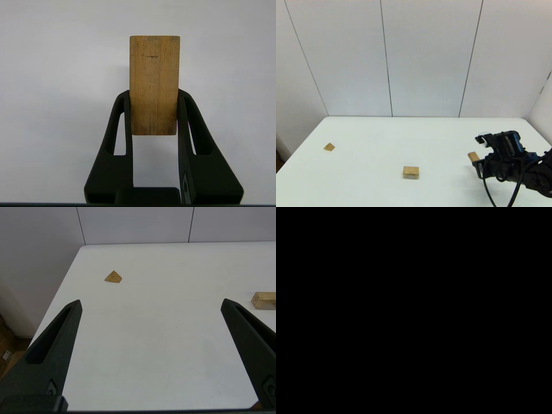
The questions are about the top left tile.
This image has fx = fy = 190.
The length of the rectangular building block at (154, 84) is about 6.5 centimetres.
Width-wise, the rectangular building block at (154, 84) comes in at 3.2 centimetres.
